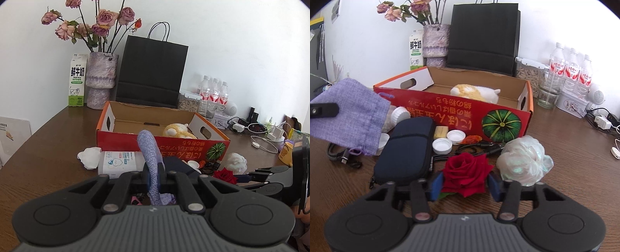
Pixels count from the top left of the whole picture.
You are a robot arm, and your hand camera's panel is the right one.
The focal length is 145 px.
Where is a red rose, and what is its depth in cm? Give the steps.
Pixel: (467, 170)
Endpoints: (465, 197), (469, 153)
Apparent span = sqrt((469 - 465)^2 + (197 - 153)^2) = 44 px
Real span ≈ 4.4 cm
Depth = focal length * real span / apparent span = 145 * 4.4 / 44 = 14.5 cm
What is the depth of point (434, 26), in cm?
42.5
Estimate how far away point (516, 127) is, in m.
0.20
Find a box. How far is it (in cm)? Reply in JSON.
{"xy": [445, 108], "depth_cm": 23.0}
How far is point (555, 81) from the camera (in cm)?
35.5
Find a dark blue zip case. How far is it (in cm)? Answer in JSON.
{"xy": [406, 147], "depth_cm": 17.1}
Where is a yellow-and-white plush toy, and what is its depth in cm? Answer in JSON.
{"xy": [475, 93], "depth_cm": 27.6}
